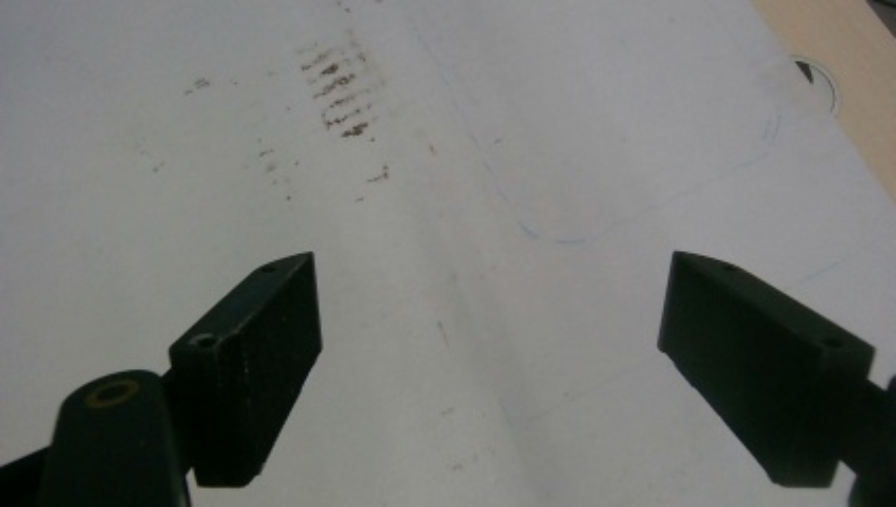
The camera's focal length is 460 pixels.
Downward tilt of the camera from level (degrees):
77
